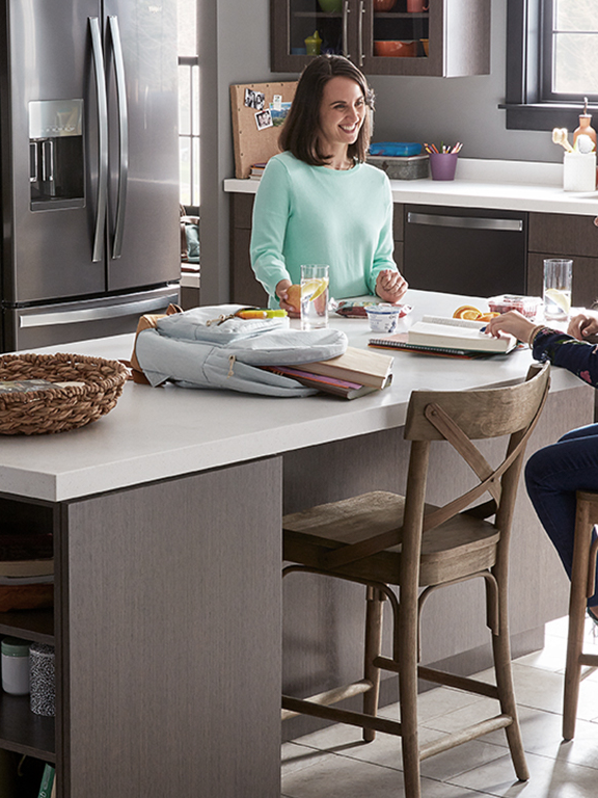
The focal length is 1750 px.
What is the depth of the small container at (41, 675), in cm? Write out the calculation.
Edges: (43, 643), (43, 716)
Physical size ≈ 11.6 cm
Apparent size = 716 - 643 = 73 px
Depth = focal length * physical size / apparent size = 1750 * 11.6 / 73 = 278.1 cm
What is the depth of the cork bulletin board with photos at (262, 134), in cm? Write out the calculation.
Edges: (247, 83), (247, 177)
Physical size ≈ 38.0 cm
Apparent size = 177 - 83 = 94 px
Depth = focal length * physical size / apparent size = 1750 * 38.0 / 94 = 707.4 cm
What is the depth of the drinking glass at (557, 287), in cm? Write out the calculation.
Edges: (558, 258), (555, 322)
Physical size ≈ 13.8 cm
Apparent size = sqrt((558 - 555)^2 + (322 - 258)^2) = 64 px
Depth = focal length * physical size / apparent size = 1750 * 13.8 / 64 = 377.3 cm
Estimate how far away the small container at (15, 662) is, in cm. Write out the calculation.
Edges: (16, 637), (14, 695)
Physical size ≈ 9.5 cm
Apparent size = sqrt((16 - 14)^2 + (695 - 637)^2) = 58 px
Depth = focal length * physical size / apparent size = 1750 * 9.5 / 58 = 286.6 cm
